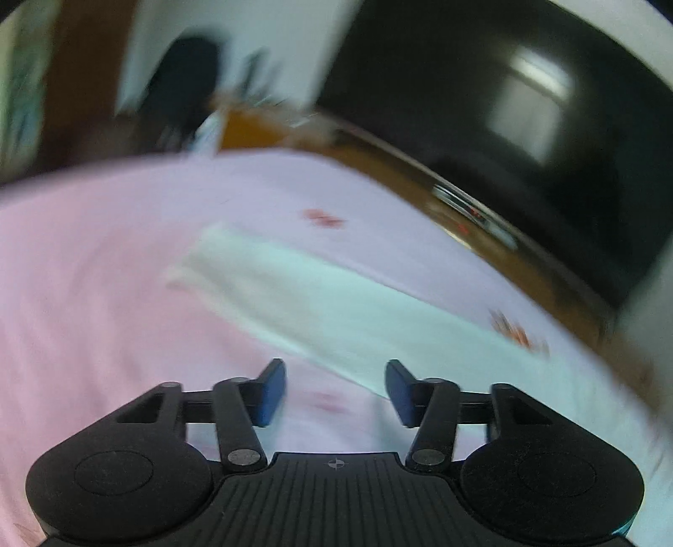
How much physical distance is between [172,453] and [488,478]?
0.067 metres

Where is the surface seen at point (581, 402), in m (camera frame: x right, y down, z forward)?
(0.267, 0.120, 0.250)

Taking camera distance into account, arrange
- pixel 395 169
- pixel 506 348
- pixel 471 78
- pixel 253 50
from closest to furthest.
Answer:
pixel 506 348
pixel 471 78
pixel 395 169
pixel 253 50

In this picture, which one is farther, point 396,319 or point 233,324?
point 396,319

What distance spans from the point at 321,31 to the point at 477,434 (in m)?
1.434

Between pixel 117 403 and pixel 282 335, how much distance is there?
9.8cm

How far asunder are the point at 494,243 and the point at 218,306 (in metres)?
0.781

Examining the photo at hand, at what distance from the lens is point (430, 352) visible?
216 mm

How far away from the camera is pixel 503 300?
1.094 feet

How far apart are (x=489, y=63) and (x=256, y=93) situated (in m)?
1.084

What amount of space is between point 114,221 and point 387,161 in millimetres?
805

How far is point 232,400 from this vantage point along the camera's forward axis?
86mm

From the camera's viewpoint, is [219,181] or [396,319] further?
[219,181]

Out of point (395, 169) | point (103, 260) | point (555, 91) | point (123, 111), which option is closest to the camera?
point (103, 260)

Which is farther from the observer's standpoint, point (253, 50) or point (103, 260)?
point (253, 50)

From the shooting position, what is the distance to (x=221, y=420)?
76mm

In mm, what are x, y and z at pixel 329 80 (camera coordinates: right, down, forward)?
(-21, -658, 818)

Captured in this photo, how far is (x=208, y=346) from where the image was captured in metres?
0.151

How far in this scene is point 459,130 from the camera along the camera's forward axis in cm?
69.3

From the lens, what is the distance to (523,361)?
0.848 feet

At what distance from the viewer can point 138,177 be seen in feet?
0.735

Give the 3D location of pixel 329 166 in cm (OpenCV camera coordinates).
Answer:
(-0.9, -17.4, 41.4)

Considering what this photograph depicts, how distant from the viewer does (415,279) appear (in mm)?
279
